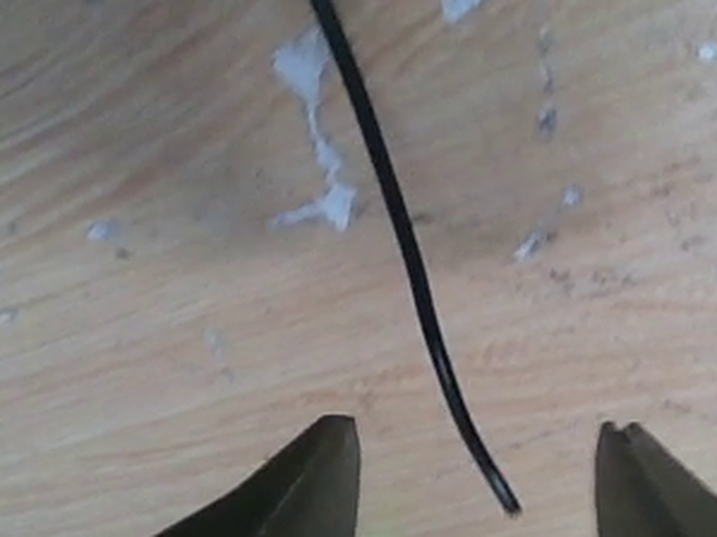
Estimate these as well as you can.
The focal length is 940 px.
Taking depth into account, pixel <197, 82> and pixel <504, 435> are 12 centimetres apart.
distance from pixel <425, 176> to pixel <619, 123> is roughly 3 centimetres
In camera coordinates, pixel <233, 99> has a depth of 14 centimetres.
Along the camera's viewing axis, pixel <104, 85> is 14 centimetres out.
A string stretched from pixel <233, 99> to pixel <104, 85> would measure 2 centimetres.
Checking pixel <169, 171> against pixel <504, 435>, the one with less depth is pixel <169, 171>.
